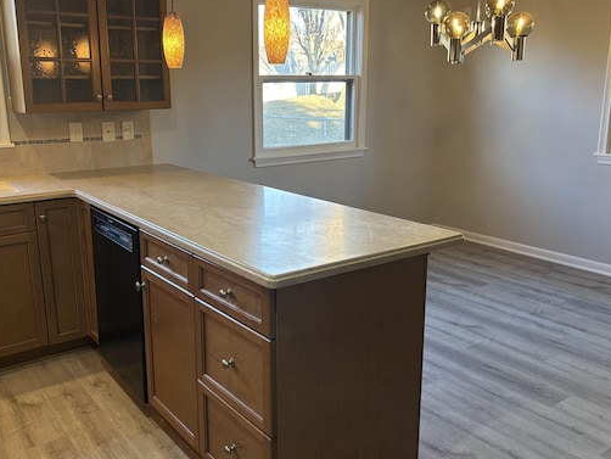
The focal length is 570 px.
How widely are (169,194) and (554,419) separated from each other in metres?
2.01

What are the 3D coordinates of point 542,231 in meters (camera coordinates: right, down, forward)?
(1.95, 0.02, 4.81)

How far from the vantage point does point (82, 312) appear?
3.04 metres

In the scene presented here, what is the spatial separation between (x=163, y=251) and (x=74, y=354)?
52.7 inches

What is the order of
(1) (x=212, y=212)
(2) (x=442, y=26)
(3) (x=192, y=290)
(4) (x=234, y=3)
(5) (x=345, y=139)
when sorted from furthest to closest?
(5) (x=345, y=139) → (4) (x=234, y=3) → (2) (x=442, y=26) → (1) (x=212, y=212) → (3) (x=192, y=290)

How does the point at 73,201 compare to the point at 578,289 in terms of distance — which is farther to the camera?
the point at 578,289

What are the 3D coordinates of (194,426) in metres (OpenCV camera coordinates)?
(-0.42, 0.73, 2.12)

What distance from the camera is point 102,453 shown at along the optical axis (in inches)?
89.2

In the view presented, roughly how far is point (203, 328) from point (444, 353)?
1.69 meters

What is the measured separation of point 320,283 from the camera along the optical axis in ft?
5.61

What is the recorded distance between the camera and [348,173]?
4.83 m

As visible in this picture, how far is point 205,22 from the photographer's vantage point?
3.75 m

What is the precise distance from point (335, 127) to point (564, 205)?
192 cm

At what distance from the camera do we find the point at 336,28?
454 centimetres

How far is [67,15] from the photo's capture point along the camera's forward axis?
2971 millimetres

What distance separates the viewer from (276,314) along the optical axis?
1626 millimetres

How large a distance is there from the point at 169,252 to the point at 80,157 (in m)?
1.71

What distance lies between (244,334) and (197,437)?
61cm

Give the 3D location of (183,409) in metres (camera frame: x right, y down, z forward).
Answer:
(-0.47, 0.69, 2.18)

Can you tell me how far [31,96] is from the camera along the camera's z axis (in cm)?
295

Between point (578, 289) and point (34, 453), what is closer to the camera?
point (34, 453)

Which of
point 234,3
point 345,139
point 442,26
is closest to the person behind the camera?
point 442,26

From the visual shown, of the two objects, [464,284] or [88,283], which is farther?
[464,284]
